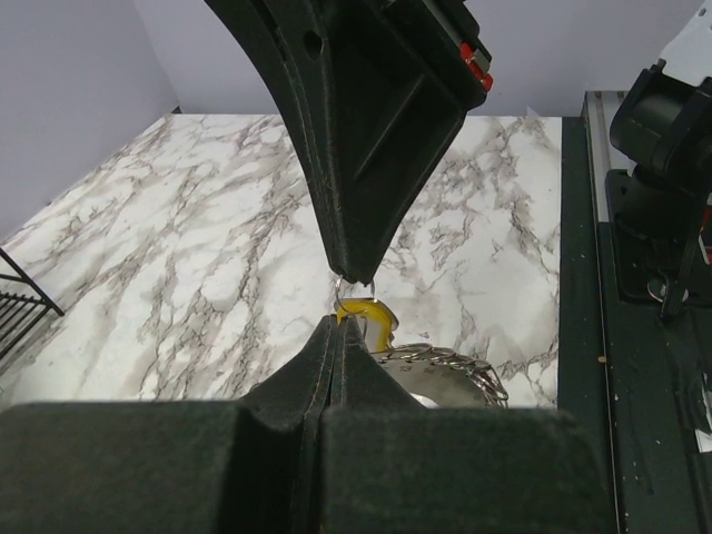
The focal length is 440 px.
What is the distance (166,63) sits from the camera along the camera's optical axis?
817 millimetres

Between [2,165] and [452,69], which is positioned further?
[2,165]

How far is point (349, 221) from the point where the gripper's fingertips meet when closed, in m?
0.037

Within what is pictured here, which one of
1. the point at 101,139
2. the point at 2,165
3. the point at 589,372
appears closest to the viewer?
the point at 589,372

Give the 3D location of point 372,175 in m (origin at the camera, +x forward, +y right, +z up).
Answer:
(0.158, 0.005, 0.035)

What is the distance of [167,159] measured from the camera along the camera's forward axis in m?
0.696

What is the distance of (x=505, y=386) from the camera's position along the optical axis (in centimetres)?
33.5

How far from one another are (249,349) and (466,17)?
32.1cm

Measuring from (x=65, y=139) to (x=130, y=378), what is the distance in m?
0.477

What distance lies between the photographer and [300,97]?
154mm

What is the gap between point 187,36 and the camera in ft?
2.498

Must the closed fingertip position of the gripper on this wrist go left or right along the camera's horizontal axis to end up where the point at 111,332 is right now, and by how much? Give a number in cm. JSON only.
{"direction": "left", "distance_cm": 24.4}

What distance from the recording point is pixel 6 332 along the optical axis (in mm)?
450

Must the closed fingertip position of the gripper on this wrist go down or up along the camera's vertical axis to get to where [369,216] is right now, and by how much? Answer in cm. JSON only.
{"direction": "up", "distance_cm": 3.9}

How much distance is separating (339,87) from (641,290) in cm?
34.3

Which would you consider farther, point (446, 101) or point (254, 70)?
point (254, 70)

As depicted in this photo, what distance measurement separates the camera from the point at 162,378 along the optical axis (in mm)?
387

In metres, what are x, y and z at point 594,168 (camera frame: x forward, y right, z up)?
(0.519, 0.283, 0.124)

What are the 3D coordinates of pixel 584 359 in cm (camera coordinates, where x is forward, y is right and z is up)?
(35.0, 18.2, -7.1)

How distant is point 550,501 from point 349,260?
0.126 meters

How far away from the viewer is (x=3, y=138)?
0.588m

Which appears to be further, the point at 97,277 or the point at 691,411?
the point at 97,277

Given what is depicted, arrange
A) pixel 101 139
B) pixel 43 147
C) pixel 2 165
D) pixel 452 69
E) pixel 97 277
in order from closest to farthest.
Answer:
pixel 452 69 < pixel 97 277 < pixel 2 165 < pixel 43 147 < pixel 101 139

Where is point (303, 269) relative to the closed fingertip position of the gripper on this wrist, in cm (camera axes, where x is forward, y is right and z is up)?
(31.3, -5.3, 2.1)

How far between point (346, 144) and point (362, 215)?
0.083 feet

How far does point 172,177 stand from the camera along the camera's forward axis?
651 mm

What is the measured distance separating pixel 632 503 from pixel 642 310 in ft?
0.535
